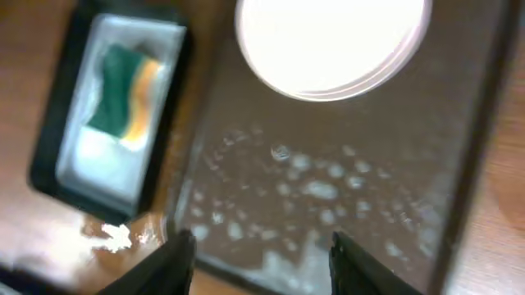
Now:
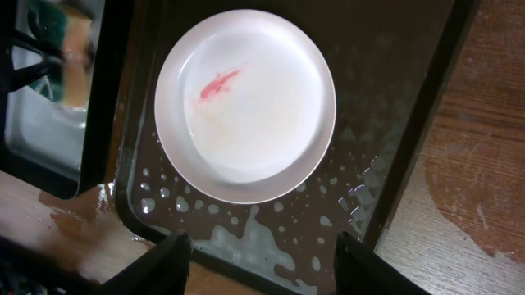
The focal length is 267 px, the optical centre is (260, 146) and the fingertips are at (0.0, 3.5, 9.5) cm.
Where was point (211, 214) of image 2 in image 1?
[266, 239]
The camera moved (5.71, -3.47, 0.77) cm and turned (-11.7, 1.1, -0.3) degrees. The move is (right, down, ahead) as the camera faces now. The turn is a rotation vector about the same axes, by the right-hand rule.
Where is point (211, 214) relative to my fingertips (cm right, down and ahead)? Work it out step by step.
Same point in image 1: (266, 239)
Lens distortion: small
Without the rotation = (266, 239) rotated by (11.7, -1.1, 0.3) degrees = (260, 181)
Shift in x = 260 - 211 = 49 px
Pixels from centre = 260 - 260 = 0 px
Depth = (focal length × move right - pixels from centre × move ahead) / shift = (267 × 5.71 - 0 × 0.77) / 49 = (1524.57 - 0) / 49 = 1524.57 / 49 = 31.1 cm
Right of the camera = (x - centre x) × depth / focal length = (211 - 260) × 31.1 / 267 = -5.7 cm
Down from the camera = (y - centre y) × depth / focal length = (214 - 146) × 31.1 / 267 = 7.9 cm
From the fingertips = (right, down, depth) - fingertips = (-5.7, 7.9, 31.1) - (0.0, 3.5, 9.5) = (-5.7, 4.4, 21.6) cm
Would the fingertips close on that exact spot? no
